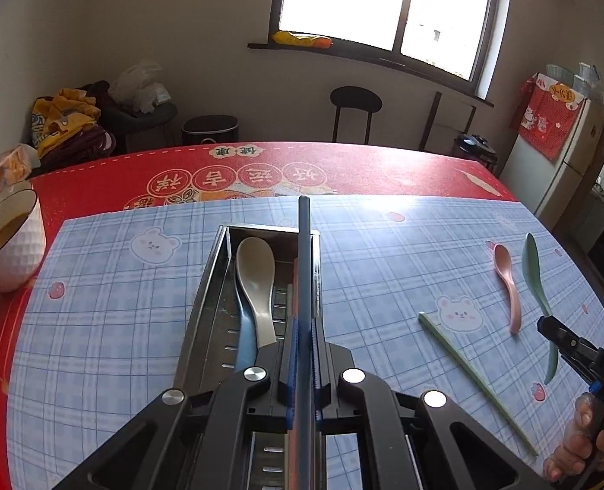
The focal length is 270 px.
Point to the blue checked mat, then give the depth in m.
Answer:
[111,313], 0.200 m

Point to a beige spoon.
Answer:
[257, 283]

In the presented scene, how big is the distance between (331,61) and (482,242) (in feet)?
3.482

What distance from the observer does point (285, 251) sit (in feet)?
0.869

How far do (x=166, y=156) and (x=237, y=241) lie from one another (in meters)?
0.307

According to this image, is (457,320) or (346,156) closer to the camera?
(457,320)

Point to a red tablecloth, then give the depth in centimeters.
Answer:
[391,171], 48.3 centimeters

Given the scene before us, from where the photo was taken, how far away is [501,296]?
0.278 m

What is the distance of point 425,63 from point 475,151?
0.599 metres

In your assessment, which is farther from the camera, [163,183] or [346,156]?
[346,156]

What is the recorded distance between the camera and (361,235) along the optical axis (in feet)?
1.073

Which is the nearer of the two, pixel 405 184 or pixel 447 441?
pixel 447 441

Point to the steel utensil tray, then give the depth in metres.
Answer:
(210, 287), 0.203 metres

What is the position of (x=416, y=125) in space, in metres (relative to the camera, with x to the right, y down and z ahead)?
(0.657, -0.695, 1.319)

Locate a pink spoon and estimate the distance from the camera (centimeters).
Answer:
(508, 285), 27.2 centimeters

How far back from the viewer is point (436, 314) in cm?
25.0

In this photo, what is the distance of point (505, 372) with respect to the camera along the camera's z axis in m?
0.197

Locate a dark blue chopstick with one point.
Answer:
(304, 262)

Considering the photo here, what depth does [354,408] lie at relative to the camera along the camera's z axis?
0.067 metres

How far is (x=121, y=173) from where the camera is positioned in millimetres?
382

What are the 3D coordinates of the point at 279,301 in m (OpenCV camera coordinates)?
(-0.020, 0.052, 0.241)

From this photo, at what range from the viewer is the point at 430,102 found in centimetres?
123.2

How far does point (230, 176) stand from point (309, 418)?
365 mm
